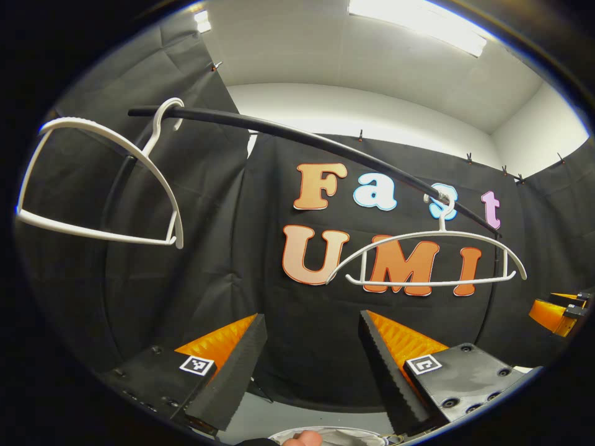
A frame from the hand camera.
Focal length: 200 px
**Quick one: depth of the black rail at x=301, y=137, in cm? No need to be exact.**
23

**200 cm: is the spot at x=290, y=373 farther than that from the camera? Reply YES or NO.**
NO

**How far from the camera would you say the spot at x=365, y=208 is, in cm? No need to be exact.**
94

